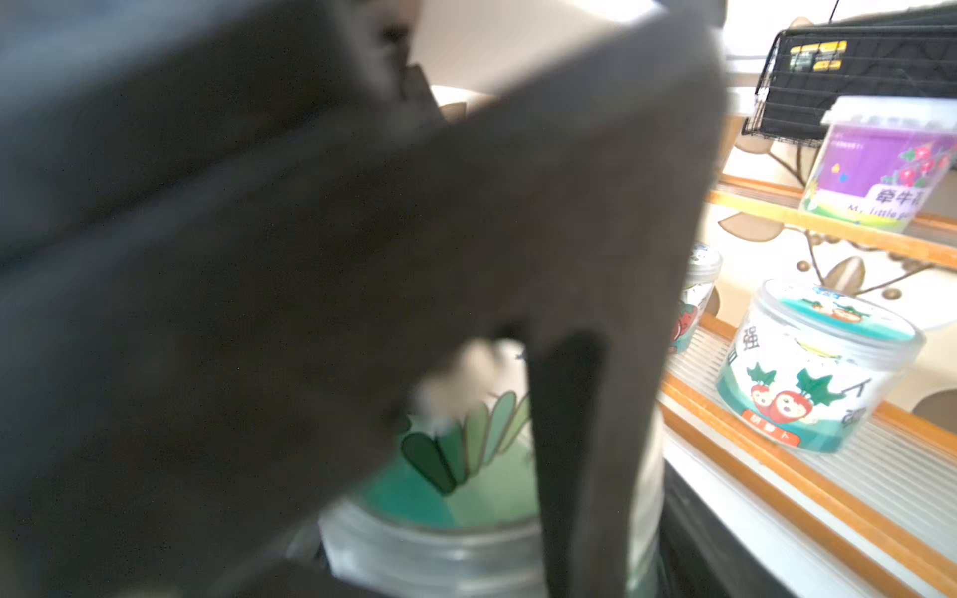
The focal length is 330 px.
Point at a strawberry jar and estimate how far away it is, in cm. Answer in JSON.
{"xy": [822, 352], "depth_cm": 20.4}
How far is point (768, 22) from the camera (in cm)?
44.7
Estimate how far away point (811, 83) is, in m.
0.312
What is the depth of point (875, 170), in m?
0.196
